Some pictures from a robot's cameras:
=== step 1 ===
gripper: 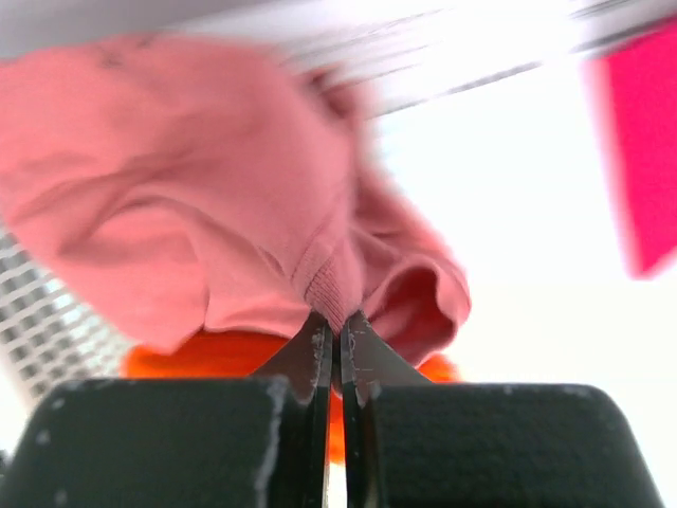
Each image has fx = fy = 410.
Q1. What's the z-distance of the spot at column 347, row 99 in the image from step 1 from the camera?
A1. 30.4 cm

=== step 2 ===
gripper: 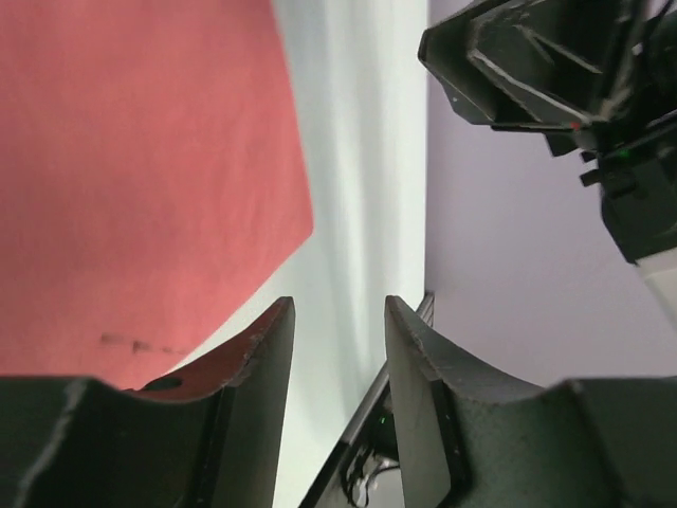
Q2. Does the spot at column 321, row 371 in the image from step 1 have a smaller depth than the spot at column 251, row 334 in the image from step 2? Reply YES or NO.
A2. YES

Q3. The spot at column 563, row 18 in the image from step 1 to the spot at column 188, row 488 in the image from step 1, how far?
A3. 40.8 cm

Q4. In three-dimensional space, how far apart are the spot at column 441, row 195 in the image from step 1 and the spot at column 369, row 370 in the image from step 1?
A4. 28.5 cm

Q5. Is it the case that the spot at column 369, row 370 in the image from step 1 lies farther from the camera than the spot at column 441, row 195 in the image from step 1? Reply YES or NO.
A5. NO

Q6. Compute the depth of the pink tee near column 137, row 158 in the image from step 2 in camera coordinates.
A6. 18.2 cm

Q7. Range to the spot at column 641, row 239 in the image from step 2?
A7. 29.8 cm

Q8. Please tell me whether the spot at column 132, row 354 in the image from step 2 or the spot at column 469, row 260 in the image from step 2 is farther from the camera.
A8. the spot at column 469, row 260 in the image from step 2

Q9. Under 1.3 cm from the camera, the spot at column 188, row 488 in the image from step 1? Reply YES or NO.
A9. NO

